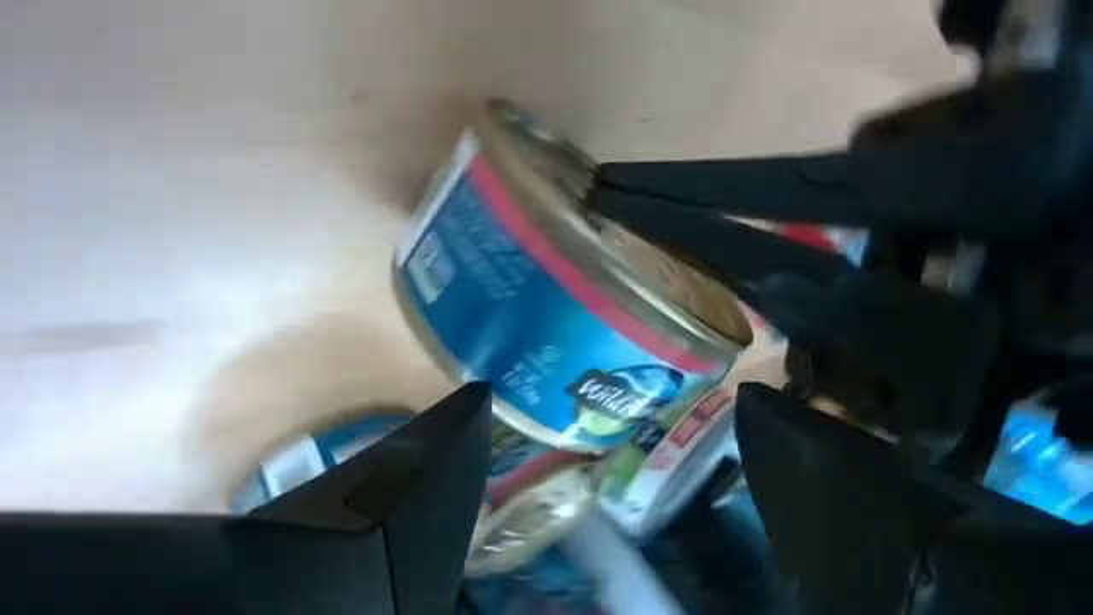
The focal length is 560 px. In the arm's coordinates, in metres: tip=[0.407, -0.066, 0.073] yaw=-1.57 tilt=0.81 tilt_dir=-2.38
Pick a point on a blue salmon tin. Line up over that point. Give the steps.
Blue salmon tin: at (540, 316)
Going straight down, the gripper lands at: (587, 391)
Offset right in the picture ≈ -0.002 m
Offset up in the picture ≈ 0.013 m
Picture right, in the arm's axes = (cos(yaw), sin(yaw)) = (cos(-1.57), sin(-1.57)) = (0.001, -1.000)
Picture up, in the arm's axes = (-sin(yaw), cos(yaw)) = (1.000, 0.001)
Move = offset right × picture right + offset up × picture up = -0.002 × (0.001, -1.000) + 0.013 × (1.000, 0.001) = (0.013, 0.002) m
New position = tip + move = (0.407, -0.066) + (0.013, 0.002) = (0.420, -0.064) m
Distance to move = √(0.013² + 0.002²) = 0.013 m
Lined up already (within 0.02 m)? 0.013 < 0.02, so yes
